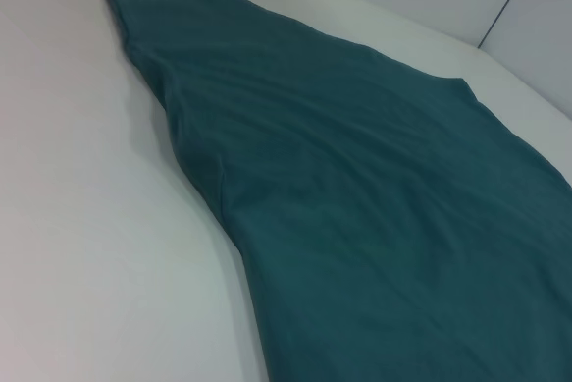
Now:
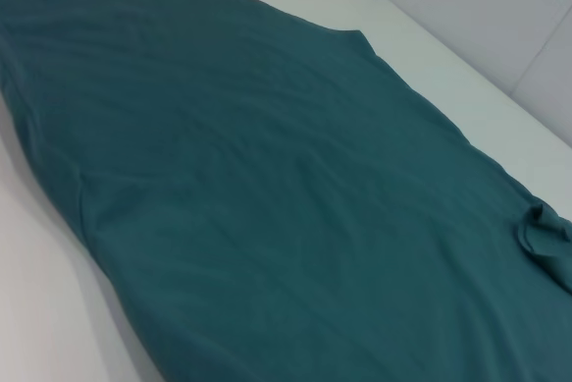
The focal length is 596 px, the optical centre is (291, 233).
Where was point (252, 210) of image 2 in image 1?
[362, 215]
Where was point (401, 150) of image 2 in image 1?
[502, 185]
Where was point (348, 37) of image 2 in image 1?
[451, 84]
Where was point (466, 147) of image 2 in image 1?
[568, 190]
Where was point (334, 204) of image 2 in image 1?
[436, 221]
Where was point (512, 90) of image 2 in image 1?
out of view
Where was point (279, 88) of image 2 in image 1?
[386, 120]
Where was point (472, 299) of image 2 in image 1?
[571, 322]
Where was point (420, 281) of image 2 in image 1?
[519, 298]
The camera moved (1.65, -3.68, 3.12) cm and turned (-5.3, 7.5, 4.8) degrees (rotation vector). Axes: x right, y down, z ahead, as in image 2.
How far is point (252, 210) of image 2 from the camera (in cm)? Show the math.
Match in image 1: (362, 215)
Lens distortion: small
Corrected for the turn = (362, 215) rotated by (5.3, -7.5, -4.8) degrees = (280, 157)
Parallax in y = 157 - 210 = -53 px
Pixels from centre = 157 - 233 = -76 px
Depth = (focal length * move down - pixels from centre * move ahead) / parallax = (596 * (-3.68) - (-76) * 3.12) / (-53) = (-2193.28 - (-237.12)) / (-53) = -1956.16 / (-53) = 36.9 cm
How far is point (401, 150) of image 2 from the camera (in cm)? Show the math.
Match in image 1: (502, 185)
Lens distortion: small
Corrected for the turn = (502, 185) rotated by (5.3, -7.5, -4.8) degrees = (413, 118)
Parallax in y = 118 - 150 = -32 px
Pixels from centre = 118 - 233 = -115 px
Depth = (focal length * move down - pixels from centre * move ahead) / parallax = (596 * (-3.68) - (-115) * 3.12) / (-32) = (-2193.28 - (-358.8)) / (-32) = -1834.48 / (-32) = 57.3 cm
